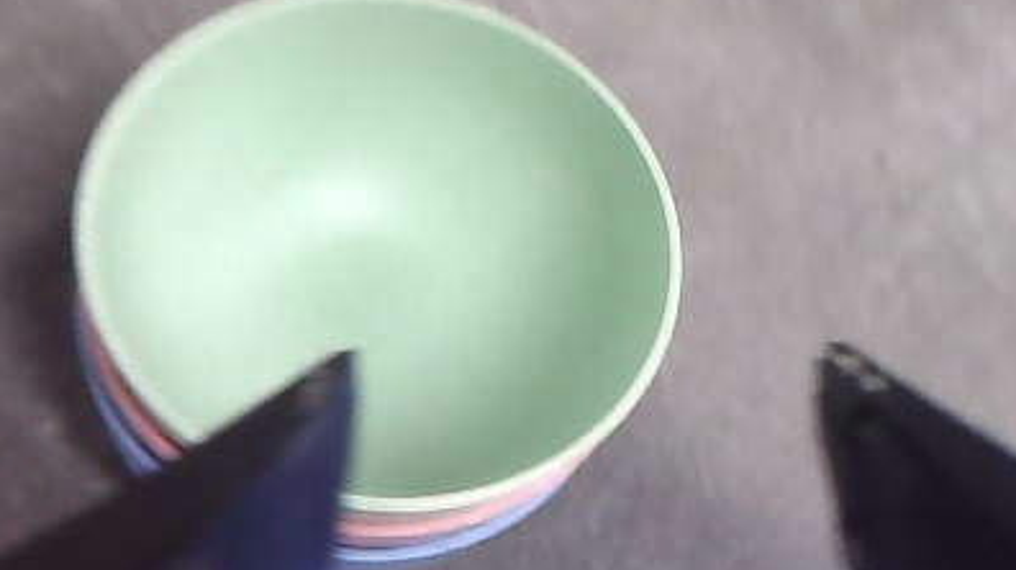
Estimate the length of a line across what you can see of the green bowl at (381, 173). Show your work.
Real size ≈ 15.2 cm
Edge pixels: (99, 128), (660, 357)
Size in pixels = sqrt((660 - 99)^2 + (357 - 128)^2) = 606 px
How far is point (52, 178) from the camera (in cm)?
40.0
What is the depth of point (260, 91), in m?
0.343
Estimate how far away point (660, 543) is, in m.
0.389
